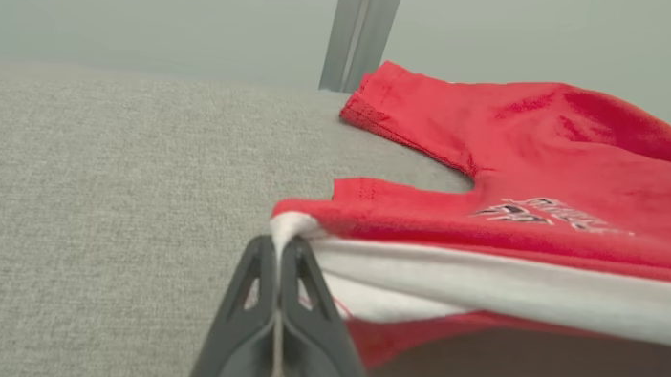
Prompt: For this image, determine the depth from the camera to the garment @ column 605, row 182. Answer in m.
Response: 0.289 m.

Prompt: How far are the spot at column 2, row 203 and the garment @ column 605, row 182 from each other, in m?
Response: 0.313 m.

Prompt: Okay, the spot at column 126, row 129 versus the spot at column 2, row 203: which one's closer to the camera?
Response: The spot at column 2, row 203.

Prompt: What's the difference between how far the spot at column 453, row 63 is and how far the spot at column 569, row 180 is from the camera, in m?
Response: 0.411 m.

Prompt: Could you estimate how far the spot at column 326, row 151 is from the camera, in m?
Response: 0.276 m.

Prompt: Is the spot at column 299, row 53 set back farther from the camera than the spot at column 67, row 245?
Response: Yes.

